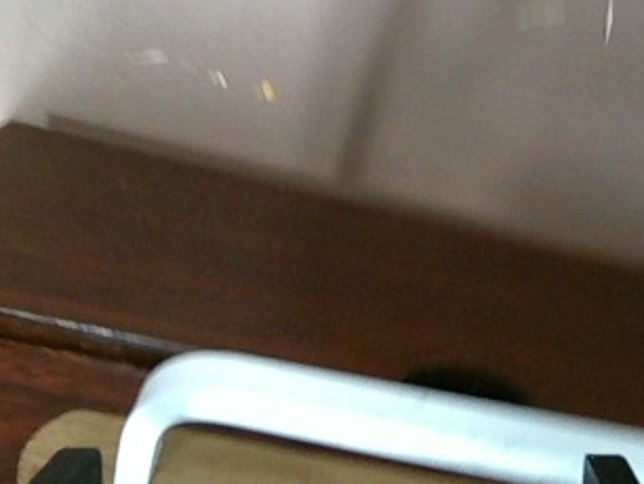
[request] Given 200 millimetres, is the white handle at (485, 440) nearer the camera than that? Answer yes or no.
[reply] Yes.
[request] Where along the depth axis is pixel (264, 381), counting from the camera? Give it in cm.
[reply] 17.1 centimetres.
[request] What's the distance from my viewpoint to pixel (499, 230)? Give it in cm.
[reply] 32.0 centimetres.
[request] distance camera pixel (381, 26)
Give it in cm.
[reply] 28.4 centimetres.
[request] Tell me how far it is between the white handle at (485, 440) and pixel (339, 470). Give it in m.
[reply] 0.042 metres.
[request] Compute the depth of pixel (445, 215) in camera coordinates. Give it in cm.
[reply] 31.9 centimetres.
